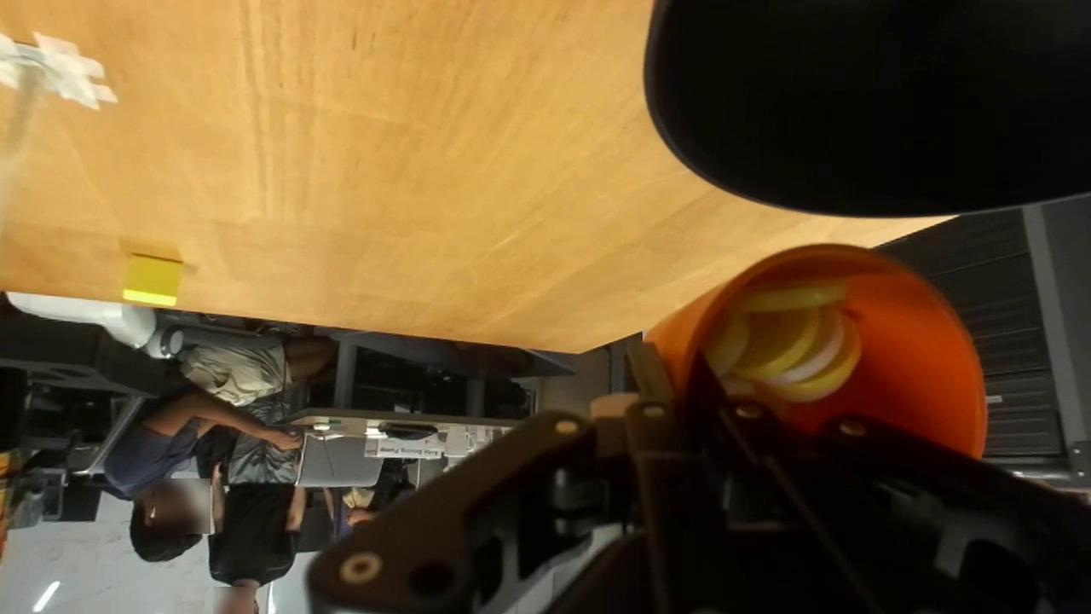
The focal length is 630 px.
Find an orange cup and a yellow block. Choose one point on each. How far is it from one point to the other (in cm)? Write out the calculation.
Orange cup: pixel (914, 386), depth ≈ 17.9 cm
Yellow block: pixel (153, 278), depth ≈ 47.4 cm
Gap in the image plane ≈ 40.5 cm
Depth gap = 47.4 - 17.9 = 29.5 cm
Distance = √(gap in the image plane² + depth gap²) = √(40.5² + 29.5²) = 50.1 cm
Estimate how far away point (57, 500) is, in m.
3.514
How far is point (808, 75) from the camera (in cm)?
20.0
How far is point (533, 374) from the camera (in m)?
2.890
